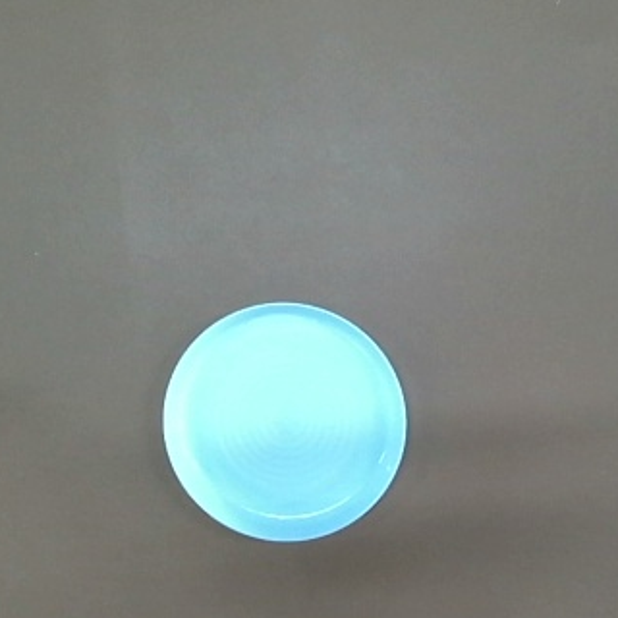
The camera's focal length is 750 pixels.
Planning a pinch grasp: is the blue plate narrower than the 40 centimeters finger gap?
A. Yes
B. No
A
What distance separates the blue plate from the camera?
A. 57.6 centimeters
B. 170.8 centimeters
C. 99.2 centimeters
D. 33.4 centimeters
A
